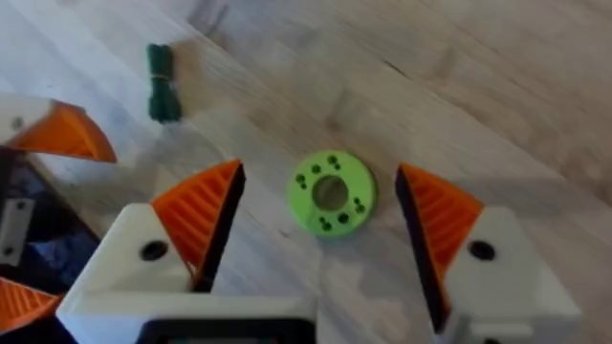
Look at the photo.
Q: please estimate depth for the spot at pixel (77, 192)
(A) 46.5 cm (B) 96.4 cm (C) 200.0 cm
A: A
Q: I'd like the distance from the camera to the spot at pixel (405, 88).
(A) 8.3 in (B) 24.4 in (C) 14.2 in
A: C
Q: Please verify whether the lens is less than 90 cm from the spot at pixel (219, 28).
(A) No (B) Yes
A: B
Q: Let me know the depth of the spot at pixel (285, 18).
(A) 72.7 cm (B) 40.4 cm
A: B
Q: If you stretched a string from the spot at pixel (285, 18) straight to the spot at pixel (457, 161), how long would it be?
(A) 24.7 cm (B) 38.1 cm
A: A
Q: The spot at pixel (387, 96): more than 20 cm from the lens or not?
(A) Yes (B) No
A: A
